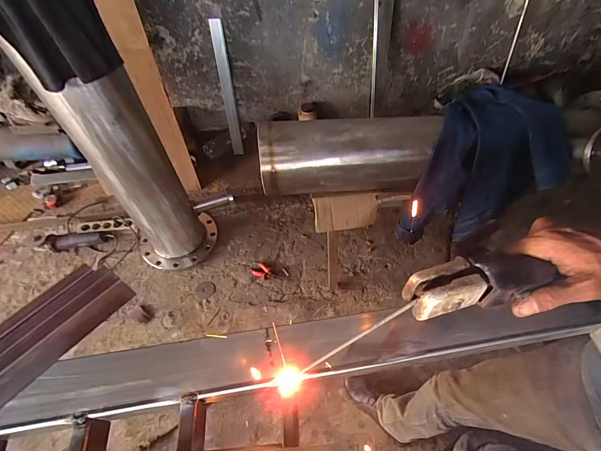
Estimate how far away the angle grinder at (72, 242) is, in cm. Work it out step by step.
Edges: (35, 245), (111, 240)
True size ≈ 33.8 cm
Size in pixels = √((111 − 35)² + (245 − 240)²) = 76 px
Focal length ≈ 330 px
Distance from the camera = focal length × true size / size in pixels = 330 × 33.8 / 76 = 146.8 cm
